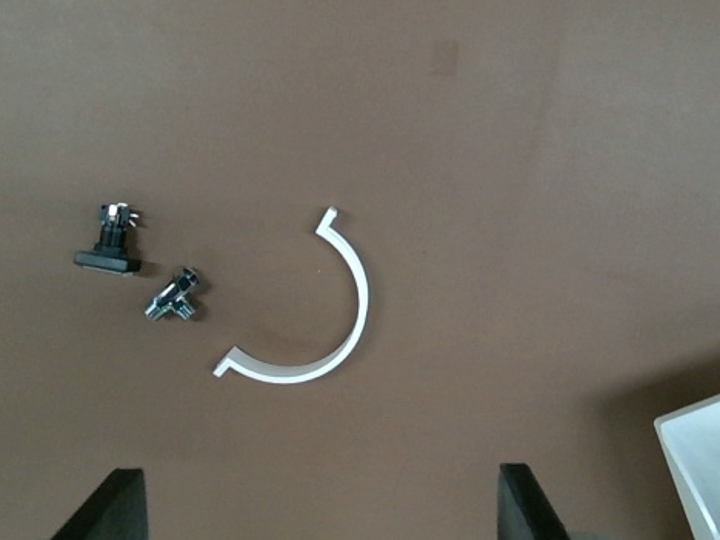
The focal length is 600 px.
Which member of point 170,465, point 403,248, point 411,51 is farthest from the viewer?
point 170,465

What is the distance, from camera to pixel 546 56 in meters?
0.514

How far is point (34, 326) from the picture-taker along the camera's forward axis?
0.587m

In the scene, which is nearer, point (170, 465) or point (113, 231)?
point (113, 231)

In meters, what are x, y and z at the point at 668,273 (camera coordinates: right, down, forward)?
(0.286, 0.003, 0.548)

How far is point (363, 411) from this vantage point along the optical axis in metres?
0.589

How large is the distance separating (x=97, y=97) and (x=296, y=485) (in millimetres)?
420

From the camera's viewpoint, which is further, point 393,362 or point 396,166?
point 393,362

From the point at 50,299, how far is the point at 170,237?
13.7cm

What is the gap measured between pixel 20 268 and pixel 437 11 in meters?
0.459

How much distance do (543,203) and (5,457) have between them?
59.6 centimetres

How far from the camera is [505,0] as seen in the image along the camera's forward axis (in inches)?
19.92

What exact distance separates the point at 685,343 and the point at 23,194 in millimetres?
641

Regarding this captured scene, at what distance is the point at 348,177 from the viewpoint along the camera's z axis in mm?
544

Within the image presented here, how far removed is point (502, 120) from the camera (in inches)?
20.75

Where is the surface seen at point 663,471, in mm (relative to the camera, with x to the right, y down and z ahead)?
(300, 199, 588)

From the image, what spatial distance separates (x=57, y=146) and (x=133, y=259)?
12.4cm

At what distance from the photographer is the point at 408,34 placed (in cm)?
51.5

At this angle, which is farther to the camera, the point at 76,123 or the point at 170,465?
the point at 170,465

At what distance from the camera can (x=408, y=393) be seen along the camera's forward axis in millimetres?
583

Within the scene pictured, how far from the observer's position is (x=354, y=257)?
549mm

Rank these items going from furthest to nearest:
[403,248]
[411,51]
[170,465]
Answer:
1. [170,465]
2. [403,248]
3. [411,51]

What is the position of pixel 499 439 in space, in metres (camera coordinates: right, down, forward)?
(0.137, 0.166, 0.589)
